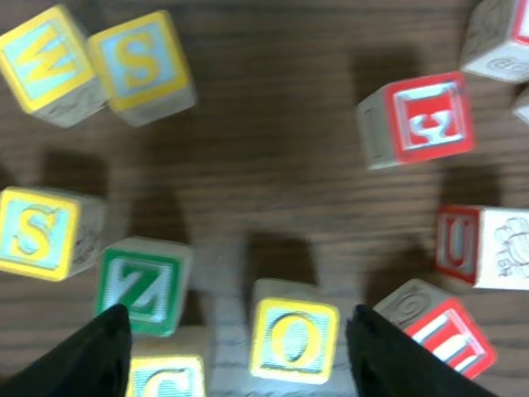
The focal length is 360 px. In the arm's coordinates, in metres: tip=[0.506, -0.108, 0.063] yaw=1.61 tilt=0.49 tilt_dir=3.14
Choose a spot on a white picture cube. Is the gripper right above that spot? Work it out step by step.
White picture cube: at (499, 243)
Where the gripper would land: (231, 277)
Gap right in the image ~ 0.099 m
Gap up in the image ~ 0.019 m
Image right, in the arm's axes = (cos(yaw), sin(yaw)) = (cos(1.61), sin(1.61)) = (-0.039, 0.999)
Image up, in the arm's axes = (-sin(yaw), cos(yaw)) = (-0.999, -0.039)
Move = gap right * image right + gap up * image up = 0.099 * (-0.039, 0.999) + 0.019 * (-0.999, -0.039) = (-0.023, 0.098) m
Target = tip + move = (0.506, -0.108) + (-0.023, 0.098) = (0.483, -0.010) m
Length of the move = sqrt((-0.023)**2 + 0.098**2) = 0.101 m
Lined up (within 0.02 m)? 0.101 >= 0.02, so no
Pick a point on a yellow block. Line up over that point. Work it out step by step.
Yellow block: at (295, 329)
Where the gripper would land: (231, 277)
Gap right in the image ~ 0.024 m
Gap up in the image ~ -0.013 m
Image right, in the arm's axes = (cos(yaw), sin(yaw)) = (cos(1.61), sin(1.61)) = (-0.039, 0.999)
Image up, in the arm's axes = (-sin(yaw), cos(yaw)) = (-0.999, -0.039)
Move = gap right * image right + gap up * image up = 0.024 * (-0.039, 0.999) + (-0.013) * (-0.999, -0.039) = (0.012, 0.024) m
Target = tip + move = (0.506, -0.108) + (0.012, 0.024) = (0.518, -0.084) m
Length of the move = sqrt(0.012**2 + 0.024**2) = 0.027 m
Lined up before moving (within 0.02 m)? 0.027 >= 0.02, so no
